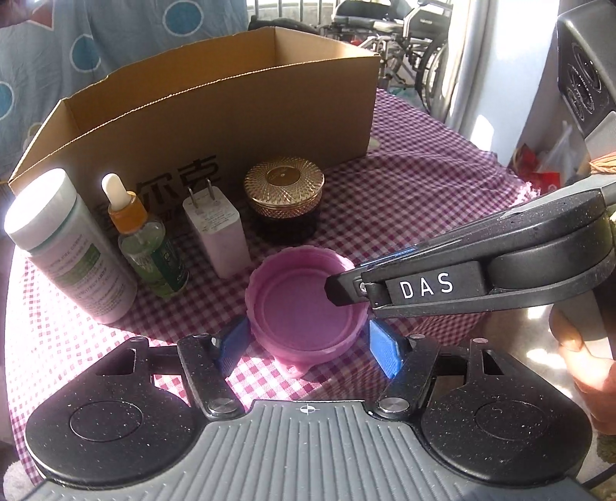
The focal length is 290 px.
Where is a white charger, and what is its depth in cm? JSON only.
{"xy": [216, 231], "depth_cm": 15.6}
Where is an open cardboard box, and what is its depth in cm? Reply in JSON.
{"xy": [216, 115], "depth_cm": 16.6}
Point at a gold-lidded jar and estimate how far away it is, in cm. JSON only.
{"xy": [285, 196], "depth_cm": 17.7}
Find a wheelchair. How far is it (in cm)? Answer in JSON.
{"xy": [404, 42], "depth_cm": 88.3}
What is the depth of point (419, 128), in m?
0.321
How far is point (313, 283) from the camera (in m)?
0.166
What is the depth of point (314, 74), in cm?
17.8
